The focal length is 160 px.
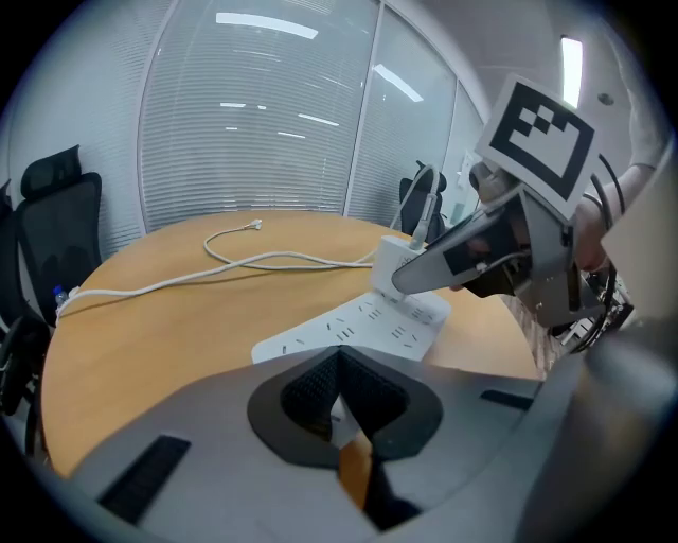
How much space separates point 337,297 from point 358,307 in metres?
0.051

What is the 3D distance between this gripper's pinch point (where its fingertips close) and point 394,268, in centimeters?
8.6

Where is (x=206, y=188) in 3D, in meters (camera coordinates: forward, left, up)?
(0.532, 0.573, 0.354)

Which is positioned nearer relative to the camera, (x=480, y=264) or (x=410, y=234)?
(x=480, y=264)

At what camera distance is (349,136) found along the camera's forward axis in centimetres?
72.4

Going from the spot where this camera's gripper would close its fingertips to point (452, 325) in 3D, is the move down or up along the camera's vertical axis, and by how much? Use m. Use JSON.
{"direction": "down", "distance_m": 0.022}

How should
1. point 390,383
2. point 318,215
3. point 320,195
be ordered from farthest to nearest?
point 320,195
point 318,215
point 390,383

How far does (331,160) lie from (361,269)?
75.2 centimetres

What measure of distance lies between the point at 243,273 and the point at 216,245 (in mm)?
149

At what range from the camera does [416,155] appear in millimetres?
1006

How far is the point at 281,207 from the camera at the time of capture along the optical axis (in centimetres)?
75.8

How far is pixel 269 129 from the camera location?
54.1 cm

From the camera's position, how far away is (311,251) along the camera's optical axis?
32.9cm

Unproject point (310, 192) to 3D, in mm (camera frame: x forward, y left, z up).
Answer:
(798, 145, 412)

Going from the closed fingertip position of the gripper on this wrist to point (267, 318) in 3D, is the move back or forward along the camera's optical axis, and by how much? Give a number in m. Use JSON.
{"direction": "forward", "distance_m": 0.047}

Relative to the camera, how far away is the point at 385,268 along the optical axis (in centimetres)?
16.4

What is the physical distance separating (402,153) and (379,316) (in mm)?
1234

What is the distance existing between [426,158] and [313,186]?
1033 mm

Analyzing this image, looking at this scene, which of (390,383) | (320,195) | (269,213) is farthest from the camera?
(320,195)

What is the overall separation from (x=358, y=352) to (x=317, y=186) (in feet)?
2.854

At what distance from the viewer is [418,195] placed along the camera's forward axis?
0.934 m

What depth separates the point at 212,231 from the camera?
0.363m

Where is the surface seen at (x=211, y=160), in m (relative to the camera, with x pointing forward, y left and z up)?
(0.488, 0.533, 0.459)

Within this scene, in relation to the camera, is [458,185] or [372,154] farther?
[458,185]

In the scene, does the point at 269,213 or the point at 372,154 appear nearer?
the point at 269,213

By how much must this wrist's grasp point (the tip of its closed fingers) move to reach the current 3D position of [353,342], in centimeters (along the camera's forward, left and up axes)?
(1.3, -0.4, -0.6)

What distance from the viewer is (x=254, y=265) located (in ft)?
0.784
